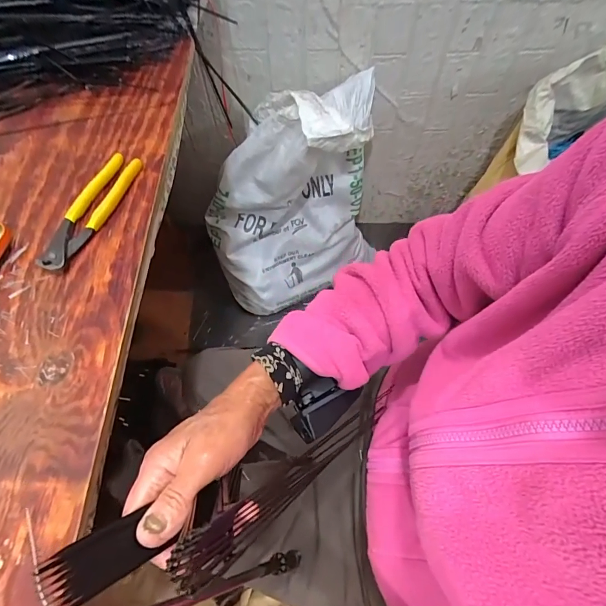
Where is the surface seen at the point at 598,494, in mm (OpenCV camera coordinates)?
(132, 86, 167)

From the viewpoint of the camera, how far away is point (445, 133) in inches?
41.55

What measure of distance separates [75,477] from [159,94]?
0.494m

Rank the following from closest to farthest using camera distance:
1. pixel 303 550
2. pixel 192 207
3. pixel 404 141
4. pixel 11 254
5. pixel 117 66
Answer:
pixel 11 254, pixel 303 550, pixel 117 66, pixel 404 141, pixel 192 207

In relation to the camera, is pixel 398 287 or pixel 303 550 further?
pixel 303 550

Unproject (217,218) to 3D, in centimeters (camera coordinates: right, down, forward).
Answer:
(-22.6, -22.4, 98.8)

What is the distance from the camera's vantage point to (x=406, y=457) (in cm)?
36.5

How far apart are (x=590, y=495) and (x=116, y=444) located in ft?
3.314

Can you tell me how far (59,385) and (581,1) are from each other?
1114 mm

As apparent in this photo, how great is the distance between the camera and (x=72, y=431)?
33.2cm

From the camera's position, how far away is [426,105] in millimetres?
972

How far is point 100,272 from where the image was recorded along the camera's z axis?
40.2 centimetres

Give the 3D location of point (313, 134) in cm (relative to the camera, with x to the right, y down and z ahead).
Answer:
(1.8, -29.7, 65.9)

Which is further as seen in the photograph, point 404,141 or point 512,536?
point 404,141

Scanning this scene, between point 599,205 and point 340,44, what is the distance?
818mm

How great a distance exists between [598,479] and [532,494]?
0.032m

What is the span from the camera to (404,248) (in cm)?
35.7

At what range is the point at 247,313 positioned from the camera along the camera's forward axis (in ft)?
3.997

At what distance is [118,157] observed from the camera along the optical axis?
0.465 metres

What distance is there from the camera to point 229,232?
100.1 cm

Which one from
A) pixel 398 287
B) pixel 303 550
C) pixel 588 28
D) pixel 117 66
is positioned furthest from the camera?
pixel 588 28

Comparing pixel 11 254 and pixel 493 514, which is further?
pixel 11 254

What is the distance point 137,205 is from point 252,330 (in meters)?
0.788
